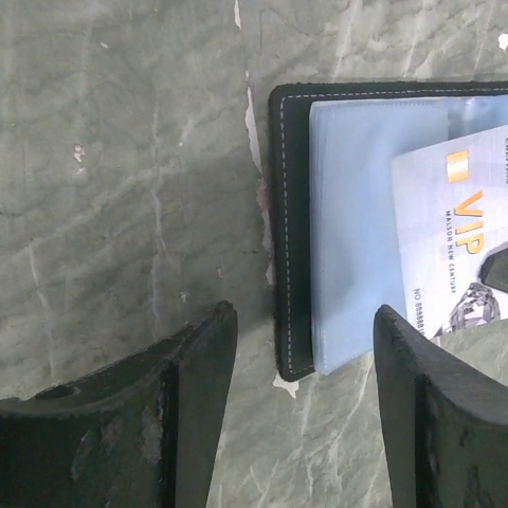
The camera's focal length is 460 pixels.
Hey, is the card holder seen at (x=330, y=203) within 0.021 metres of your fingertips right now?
nope
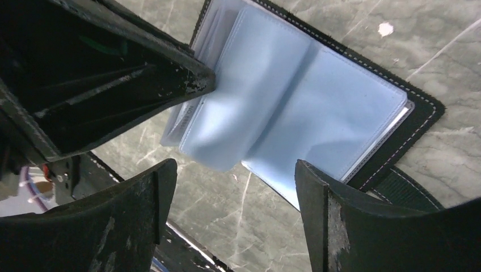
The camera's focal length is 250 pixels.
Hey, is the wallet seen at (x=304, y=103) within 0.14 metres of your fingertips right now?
yep
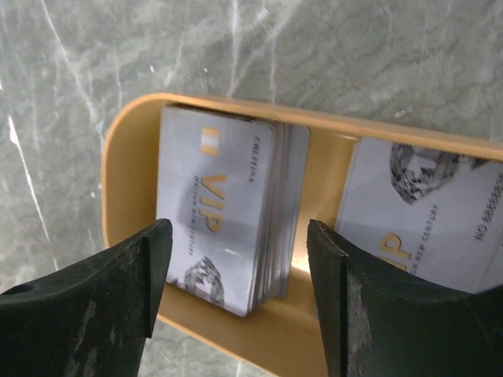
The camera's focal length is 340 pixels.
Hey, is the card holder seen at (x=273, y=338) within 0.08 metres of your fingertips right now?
yep
